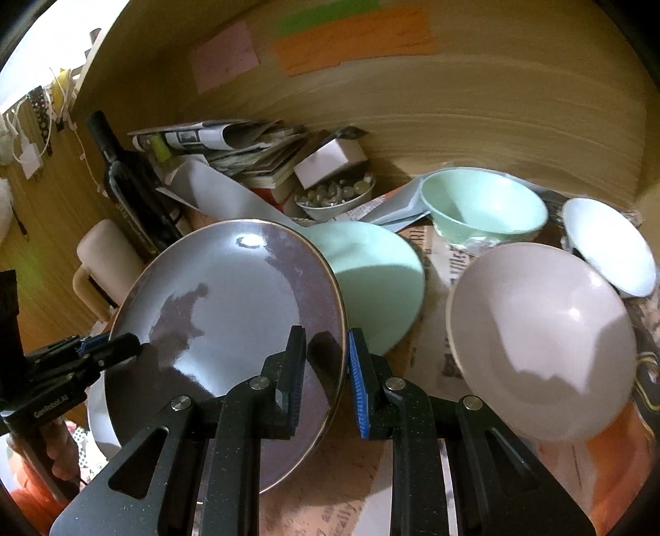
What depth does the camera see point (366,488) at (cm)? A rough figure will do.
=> 11cm.
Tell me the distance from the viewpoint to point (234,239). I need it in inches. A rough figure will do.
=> 7in or so.
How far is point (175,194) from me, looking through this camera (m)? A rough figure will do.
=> Its depth is about 0.28m.
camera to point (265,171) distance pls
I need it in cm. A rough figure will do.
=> I'd say 28cm.
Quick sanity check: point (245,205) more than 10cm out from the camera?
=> yes
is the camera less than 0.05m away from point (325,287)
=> no
